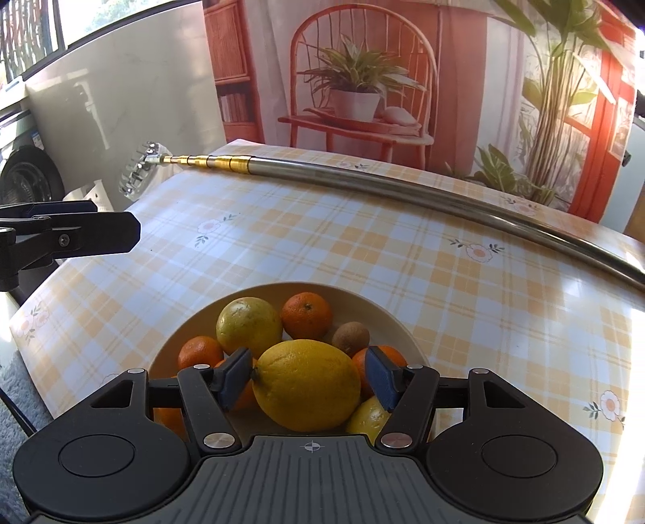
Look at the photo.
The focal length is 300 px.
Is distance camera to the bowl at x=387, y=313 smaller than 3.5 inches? no
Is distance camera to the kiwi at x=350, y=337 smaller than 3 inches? no
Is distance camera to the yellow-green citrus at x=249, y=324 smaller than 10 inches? yes
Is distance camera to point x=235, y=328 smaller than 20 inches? yes
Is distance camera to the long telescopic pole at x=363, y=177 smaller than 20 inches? yes
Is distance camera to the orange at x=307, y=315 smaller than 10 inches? yes
